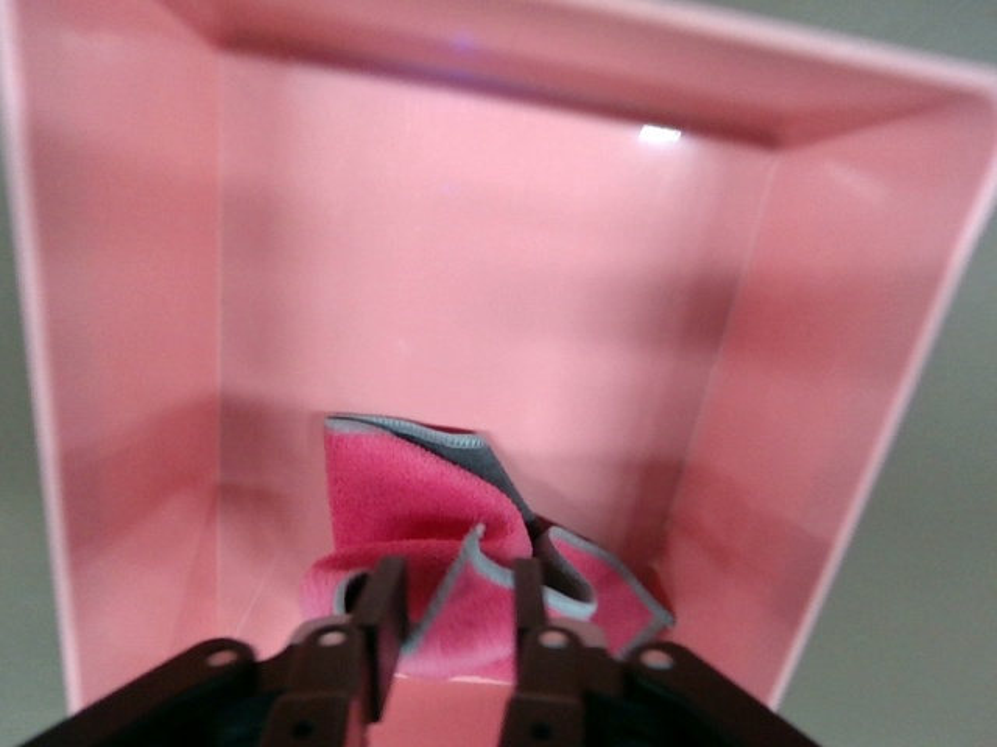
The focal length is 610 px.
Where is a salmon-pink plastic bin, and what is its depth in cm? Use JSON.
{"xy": [651, 245], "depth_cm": 25.4}
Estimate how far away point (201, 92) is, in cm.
21.2
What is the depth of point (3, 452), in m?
0.27
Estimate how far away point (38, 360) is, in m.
0.16
